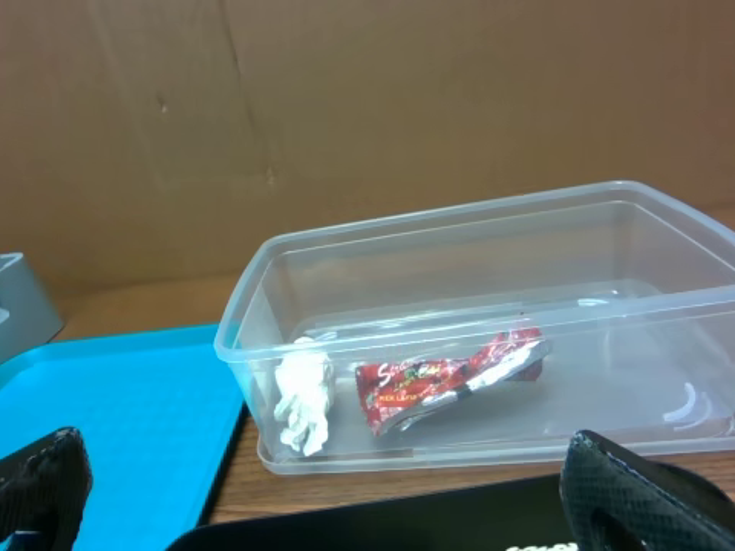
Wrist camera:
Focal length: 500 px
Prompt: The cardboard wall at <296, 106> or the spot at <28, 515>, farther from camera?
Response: the cardboard wall at <296, 106>

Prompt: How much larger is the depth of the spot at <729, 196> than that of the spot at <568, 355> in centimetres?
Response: approximately 30.8 centimeters

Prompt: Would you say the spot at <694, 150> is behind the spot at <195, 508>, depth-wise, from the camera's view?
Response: yep

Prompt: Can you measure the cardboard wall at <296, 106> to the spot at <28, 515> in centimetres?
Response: approximately 53.3 centimeters

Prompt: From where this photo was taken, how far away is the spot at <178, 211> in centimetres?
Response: approximately 62.0 centimeters

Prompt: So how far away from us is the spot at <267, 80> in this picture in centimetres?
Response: approximately 54.2 centimeters

